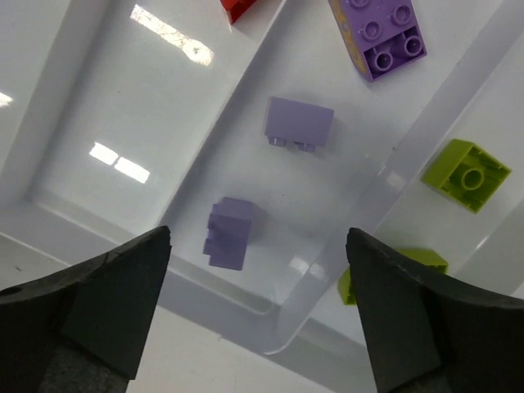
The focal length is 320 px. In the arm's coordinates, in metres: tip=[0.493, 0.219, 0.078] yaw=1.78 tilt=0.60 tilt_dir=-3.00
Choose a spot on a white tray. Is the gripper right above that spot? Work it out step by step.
White tray: at (150, 102)
Where the gripper would land: (256, 202)
Gap right in the image ~ -0.060 m
Gap up in the image ~ 0.060 m
Image right, in the arm's axes = (cos(yaw), sin(yaw)) = (cos(1.78), sin(1.78)) = (-0.208, 0.978)
Image up, in the arm's axes = (-sin(yaw), cos(yaw)) = (-0.978, -0.208)
Move = gap right * image right + gap up * image up = -0.060 * (-0.208, 0.978) + 0.060 * (-0.978, -0.208) = (-0.046, -0.071) m
Target = tip + move = (0.493, 0.219) + (-0.046, -0.071) = (0.447, 0.148) m
Distance to move = sqrt((-0.046)**2 + (-0.071)**2) = 0.085 m
Lined up (within 0.02 m)? 0.085 >= 0.02, so no
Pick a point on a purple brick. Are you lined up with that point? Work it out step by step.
Purple brick: at (232, 217)
Where the gripper would land: (256, 202)
Gap right in the image ~ -0.013 m
Gap up in the image ~ 0.000 m
Image right, in the arm's axes = (cos(yaw), sin(yaw)) = (cos(1.78), sin(1.78)) = (-0.208, 0.978)
Image up, in the arm's axes = (-sin(yaw), cos(yaw)) = (-0.978, -0.208)
Move = gap right * image right + gap up * image up = -0.013 * (-0.208, 0.978) + 0.000 * (-0.978, -0.208) = (0.003, -0.013) m
Target = tip + move = (0.493, 0.219) + (0.003, -0.013) = (0.496, 0.206) m
Distance to move = sqrt(0.003**2 + (-0.013)**2) = 0.013 m
Lined up (within 0.02 m)? 0.013 < 0.02, so yes
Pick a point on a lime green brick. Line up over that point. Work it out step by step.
Lime green brick: at (464, 172)
Where the gripper would land: (256, 202)
Gap right in the image ~ 0.122 m
Gap up in the image ~ 0.020 m
Image right, in the arm's axes = (cos(yaw), sin(yaw)) = (cos(1.78), sin(1.78)) = (-0.208, 0.978)
Image up, in the arm's axes = (-sin(yaw), cos(yaw)) = (-0.978, -0.208)
Move = gap right * image right + gap up * image up = 0.122 * (-0.208, 0.978) + 0.020 * (-0.978, -0.208) = (-0.045, 0.115) m
Target = tip + move = (0.493, 0.219) + (-0.045, 0.115) = (0.448, 0.334) m
Distance to move = sqrt((-0.045)**2 + 0.115**2) = 0.123 m
Lined up before moving (within 0.02 m)? 0.123 >= 0.02, so no
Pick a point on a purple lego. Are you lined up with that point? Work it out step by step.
Purple lego: at (379, 29)
Where the gripper would land: (256, 202)
Gap right in the image ~ 0.062 m
Gap up in the image ~ 0.094 m
Image right, in the arm's axes = (cos(yaw), sin(yaw)) = (cos(1.78), sin(1.78)) = (-0.208, 0.978)
Image up, in the arm's axes = (-sin(yaw), cos(yaw)) = (-0.978, -0.208)
Move = gap right * image right + gap up * image up = 0.062 * (-0.208, 0.978) + 0.094 * (-0.978, -0.208) = (-0.105, 0.041) m
Target = tip + move = (0.493, 0.219) + (-0.105, 0.041) = (0.388, 0.260) m
Distance to move = sqrt((-0.105)**2 + 0.041**2) = 0.113 m
Lined up (within 0.02 m)? 0.113 >= 0.02, so no
